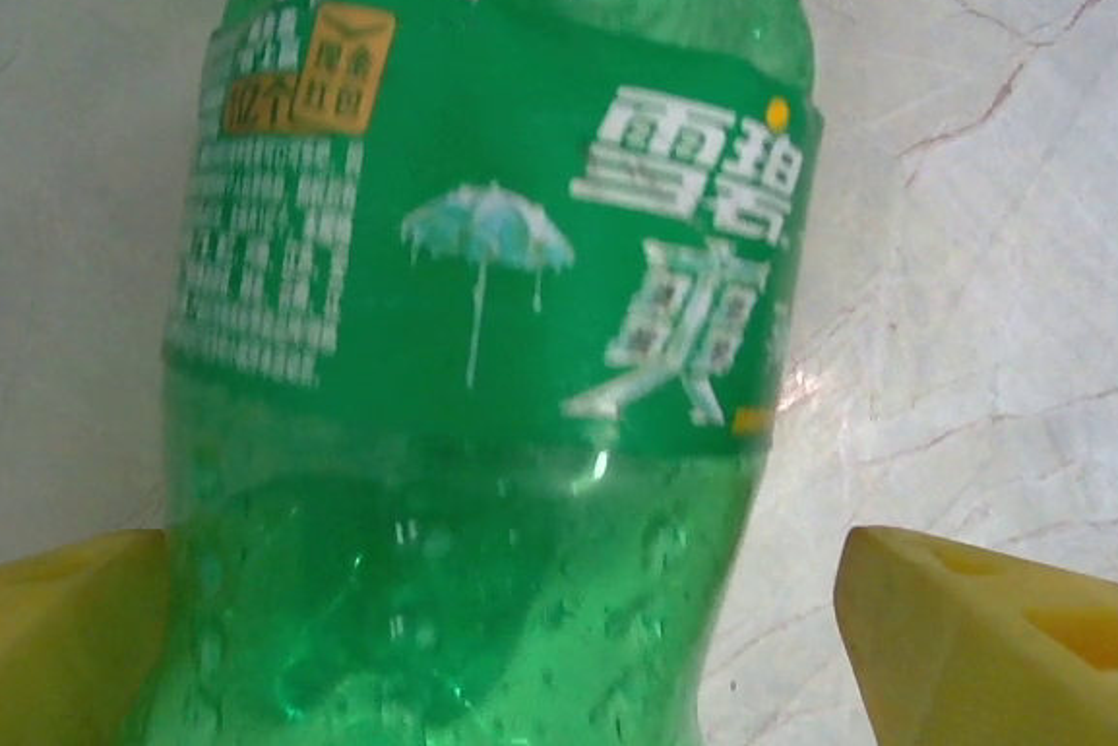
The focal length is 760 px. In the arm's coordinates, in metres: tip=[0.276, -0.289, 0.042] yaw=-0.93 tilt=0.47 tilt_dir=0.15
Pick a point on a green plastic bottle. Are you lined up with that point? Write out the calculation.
Green plastic bottle: at (479, 320)
Spot straight below the gripper: (506, 571)
Gap right in the image ≈ -0.009 m
Gap up in the image ≈ 0.033 m
Image right, in the arm's axes = (cos(yaw), sin(yaw)) = (cos(-0.93), sin(-0.93)) = (0.598, -0.802)
Image up, in the arm's axes = (-sin(yaw), cos(yaw)) = (0.802, 0.598)
Move = gap right × image right + gap up × image up = -0.009 × (0.598, -0.802) + 0.033 × (0.802, 0.598) = (0.021, 0.027) m
Goal = tip + move = (0.276, -0.289) + (0.021, 0.027) = (0.297, -0.262) m
Length of the move = √(0.021² + 0.027²) = 0.034 m
Lined up (within 0.02 m)? 0.034 ≥ 0.02, so no
